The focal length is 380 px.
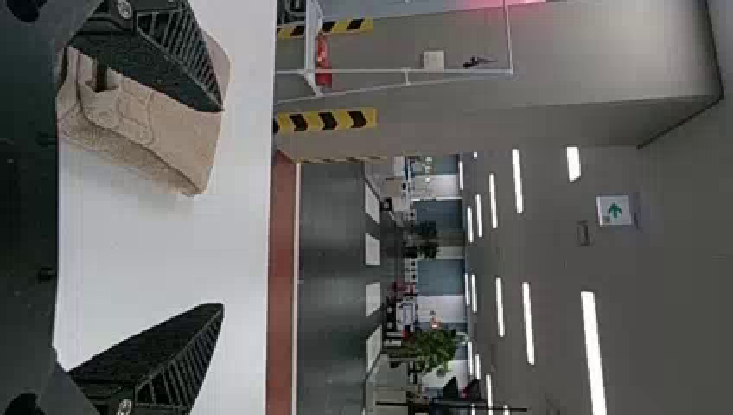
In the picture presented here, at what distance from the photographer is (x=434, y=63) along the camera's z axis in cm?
230.8

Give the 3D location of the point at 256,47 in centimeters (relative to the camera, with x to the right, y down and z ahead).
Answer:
(-19.8, -27.2, 64.2)

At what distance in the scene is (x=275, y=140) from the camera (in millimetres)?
2695

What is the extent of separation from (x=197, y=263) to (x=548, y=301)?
552.9 cm

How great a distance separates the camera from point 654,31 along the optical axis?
214.2 cm

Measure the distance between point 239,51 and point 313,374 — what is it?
349.9 cm

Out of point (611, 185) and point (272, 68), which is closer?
point (272, 68)

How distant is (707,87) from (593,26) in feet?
2.258

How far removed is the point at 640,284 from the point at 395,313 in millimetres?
7209

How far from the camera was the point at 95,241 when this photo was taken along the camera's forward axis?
1.038ft

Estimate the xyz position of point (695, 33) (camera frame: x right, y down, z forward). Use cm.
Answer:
(182.4, -97.1, 210.2)

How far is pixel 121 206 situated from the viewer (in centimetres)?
34.5

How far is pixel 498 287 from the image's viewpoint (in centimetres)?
853.7

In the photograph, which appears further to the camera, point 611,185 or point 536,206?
point 536,206

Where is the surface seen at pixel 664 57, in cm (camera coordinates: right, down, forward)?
(165.7, -83.8, 210.6)

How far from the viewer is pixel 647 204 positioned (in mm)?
2776

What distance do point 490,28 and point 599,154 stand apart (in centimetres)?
193.6

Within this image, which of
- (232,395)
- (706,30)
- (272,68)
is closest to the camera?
(232,395)

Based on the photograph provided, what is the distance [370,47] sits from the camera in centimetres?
239.7

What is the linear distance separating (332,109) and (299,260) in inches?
58.08

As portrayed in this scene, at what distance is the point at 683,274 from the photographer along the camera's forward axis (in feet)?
7.975

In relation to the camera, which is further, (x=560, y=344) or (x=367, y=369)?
(x=367, y=369)

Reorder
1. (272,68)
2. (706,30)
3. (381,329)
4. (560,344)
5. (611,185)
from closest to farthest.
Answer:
1. (272,68)
2. (706,30)
3. (611,185)
4. (560,344)
5. (381,329)
